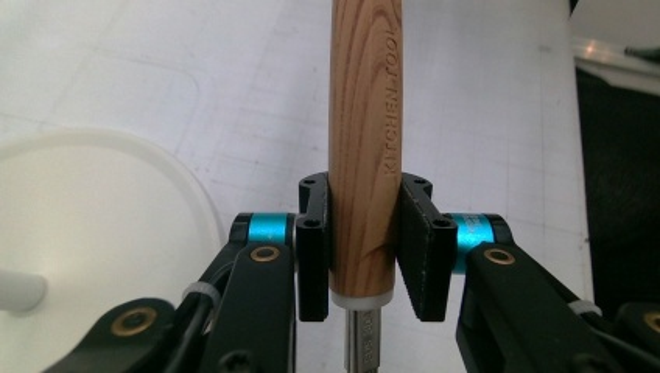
What's the depth of point <179, 104> in this frame? -> About 247 mm.
Is it point <159, 288> or the handle at pixel <363, 156> that's farther from the camera? -> Point <159, 288>.
